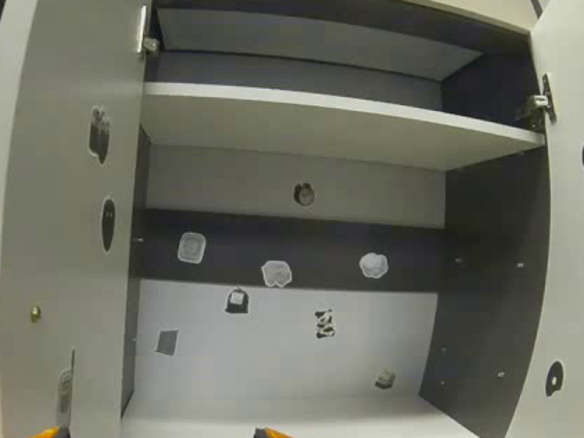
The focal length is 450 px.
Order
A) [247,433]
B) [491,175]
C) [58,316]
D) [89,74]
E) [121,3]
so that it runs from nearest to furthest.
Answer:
1. [58,316]
2. [89,74]
3. [121,3]
4. [247,433]
5. [491,175]

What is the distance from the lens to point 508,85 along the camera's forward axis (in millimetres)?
529

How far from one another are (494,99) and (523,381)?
16.18 inches

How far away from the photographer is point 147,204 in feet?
2.056

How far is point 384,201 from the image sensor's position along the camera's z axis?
0.702 meters

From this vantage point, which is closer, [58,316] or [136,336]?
[58,316]

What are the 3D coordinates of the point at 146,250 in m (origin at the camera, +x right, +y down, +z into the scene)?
(-0.212, 0.052, 0.622)

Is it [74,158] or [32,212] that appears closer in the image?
[32,212]

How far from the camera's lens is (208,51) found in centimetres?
64.0

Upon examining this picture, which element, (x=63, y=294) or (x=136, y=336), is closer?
(x=63, y=294)

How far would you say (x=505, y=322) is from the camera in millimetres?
516

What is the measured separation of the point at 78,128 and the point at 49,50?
0.191 feet

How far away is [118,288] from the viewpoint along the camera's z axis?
0.318 meters

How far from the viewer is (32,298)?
15.0 centimetres

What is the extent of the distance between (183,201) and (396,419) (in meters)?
0.484

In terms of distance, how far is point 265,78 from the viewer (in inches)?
25.98

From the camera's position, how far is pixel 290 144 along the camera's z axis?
61.4 cm

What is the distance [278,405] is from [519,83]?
60.7 centimetres

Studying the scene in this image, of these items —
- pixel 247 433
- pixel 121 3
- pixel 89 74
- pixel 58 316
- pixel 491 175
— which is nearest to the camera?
pixel 58 316

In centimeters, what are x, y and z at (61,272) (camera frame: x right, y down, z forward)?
(-10.7, 2.8, 18.5)

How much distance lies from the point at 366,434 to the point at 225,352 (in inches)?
9.91

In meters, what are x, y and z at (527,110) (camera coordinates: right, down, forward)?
(0.304, -0.151, 0.484)

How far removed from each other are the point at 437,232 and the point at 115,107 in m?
0.580
